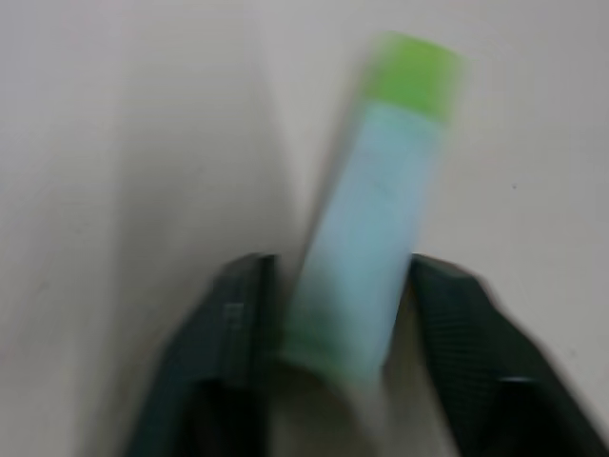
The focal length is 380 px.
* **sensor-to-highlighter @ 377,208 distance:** 4 in
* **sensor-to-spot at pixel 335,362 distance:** 3 in
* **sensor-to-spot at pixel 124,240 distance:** 4 in
